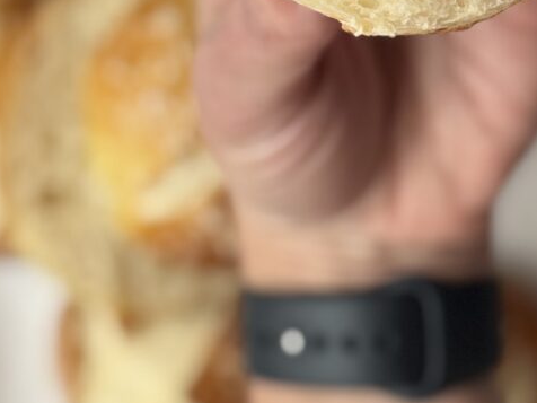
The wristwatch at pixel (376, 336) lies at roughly 16.8 inches from the camera.
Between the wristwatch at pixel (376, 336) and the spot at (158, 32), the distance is 4.8 inches.
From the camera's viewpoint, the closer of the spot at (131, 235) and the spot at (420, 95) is the spot at (420, 95).
